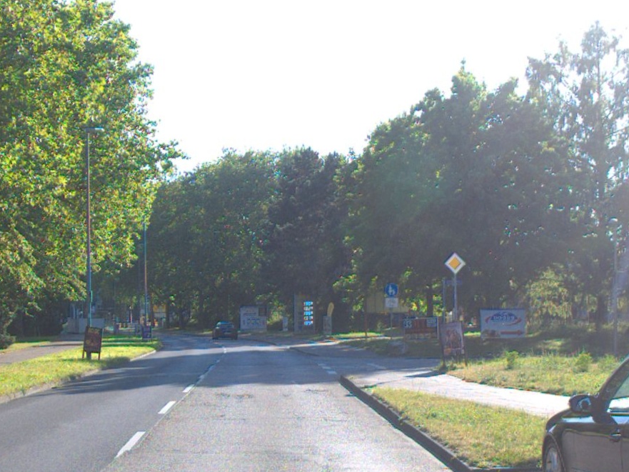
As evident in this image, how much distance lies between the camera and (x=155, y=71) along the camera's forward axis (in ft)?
189

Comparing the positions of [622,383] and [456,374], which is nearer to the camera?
[622,383]

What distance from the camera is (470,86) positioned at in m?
55.3

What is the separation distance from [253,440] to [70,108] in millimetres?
20534

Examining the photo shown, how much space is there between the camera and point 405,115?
2340 inches

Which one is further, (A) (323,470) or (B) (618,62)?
(B) (618,62)

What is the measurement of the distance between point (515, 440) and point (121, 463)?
4.50 m

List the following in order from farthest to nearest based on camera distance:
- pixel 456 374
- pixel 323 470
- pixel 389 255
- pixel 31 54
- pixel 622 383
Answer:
pixel 389 255 → pixel 31 54 → pixel 456 374 → pixel 323 470 → pixel 622 383

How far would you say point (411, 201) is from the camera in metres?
55.7

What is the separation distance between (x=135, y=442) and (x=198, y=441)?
819mm

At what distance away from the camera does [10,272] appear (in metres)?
45.0

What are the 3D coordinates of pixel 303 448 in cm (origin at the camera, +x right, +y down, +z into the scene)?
(-13, 246, 1395)

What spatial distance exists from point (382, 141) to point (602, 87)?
22.5 metres

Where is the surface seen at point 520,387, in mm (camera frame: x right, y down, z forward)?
(4239, 2956, 23667)

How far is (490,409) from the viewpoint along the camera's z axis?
18.1 m

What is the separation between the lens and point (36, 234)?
52942mm

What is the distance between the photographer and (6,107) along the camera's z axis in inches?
1297

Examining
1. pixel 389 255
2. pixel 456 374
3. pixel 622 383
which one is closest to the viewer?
pixel 622 383

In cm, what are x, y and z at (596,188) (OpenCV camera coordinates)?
(1636, -260, 6775)

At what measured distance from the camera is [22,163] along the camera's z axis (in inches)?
1455

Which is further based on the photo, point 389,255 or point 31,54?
point 389,255

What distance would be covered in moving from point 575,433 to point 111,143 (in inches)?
1834

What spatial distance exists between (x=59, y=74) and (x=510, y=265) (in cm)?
2625
